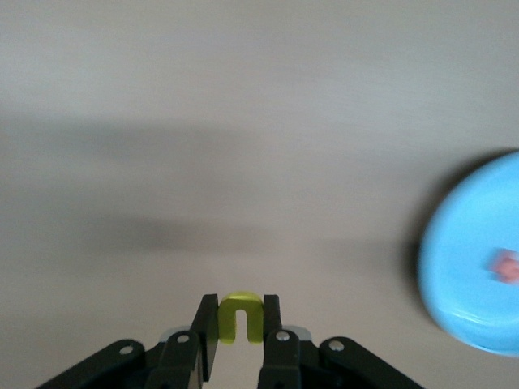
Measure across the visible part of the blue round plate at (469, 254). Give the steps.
Physical size ≈ 16.2 cm
Edge pixels: (468, 176), (468, 344)
Size in the image = 344 − 176 = 168 px
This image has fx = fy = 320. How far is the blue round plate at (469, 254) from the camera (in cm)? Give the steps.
Depth = focal length × physical size ÷ size in the image = 320 × 16.2 ÷ 168 = 30.9 cm
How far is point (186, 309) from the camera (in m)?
0.314
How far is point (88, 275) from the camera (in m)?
0.304
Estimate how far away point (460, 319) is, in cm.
30.5
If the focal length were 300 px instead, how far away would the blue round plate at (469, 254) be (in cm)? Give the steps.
Depth = focal length × physical size ÷ size in the image = 300 × 16.2 ÷ 168 = 28.9 cm
